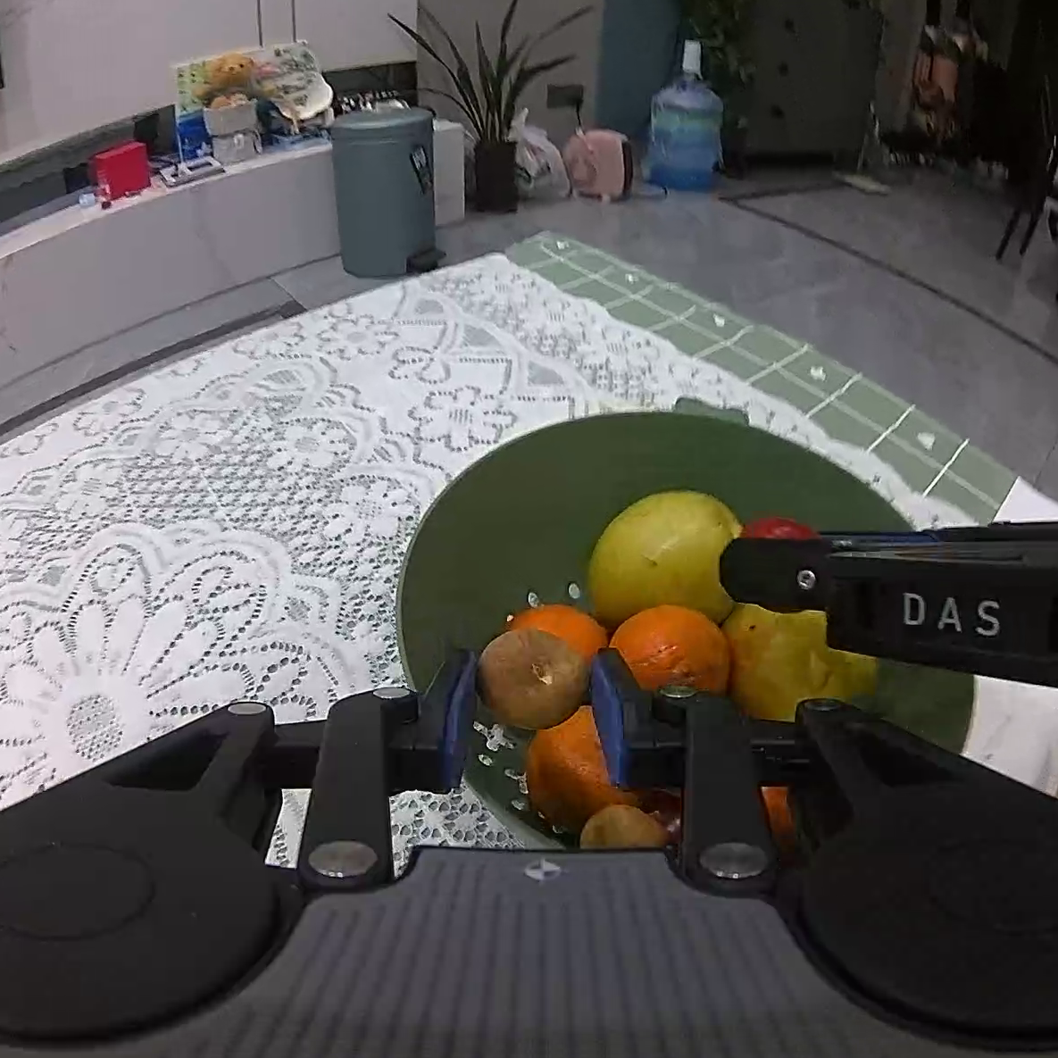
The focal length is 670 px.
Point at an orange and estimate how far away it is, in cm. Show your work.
Position in the image: (669, 645)
Edge pixels: (610, 646), (729, 650)
Apparent size = sqrt((729 - 610)**2 + (650 - 646)**2) = 119 px
Actual size ~ 4.3 cm
Depth = focal length * actual size / apparent size = 670 * 4.3 / 119 = 24.2 cm
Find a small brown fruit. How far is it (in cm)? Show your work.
Position in the image: (529, 674)
Edge pixels: (533, 629), (533, 729)
Apparent size = 729 - 629 = 100 px
Actual size ~ 2.3 cm
Depth = focal length * actual size / apparent size = 670 * 2.3 / 100 = 15.4 cm
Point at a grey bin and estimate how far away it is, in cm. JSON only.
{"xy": [381, 146], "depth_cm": 133.9}
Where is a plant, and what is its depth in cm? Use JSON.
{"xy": [490, 97], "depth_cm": 172.7}
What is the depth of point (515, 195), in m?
1.939
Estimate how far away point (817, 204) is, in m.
2.318
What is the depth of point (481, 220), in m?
1.865
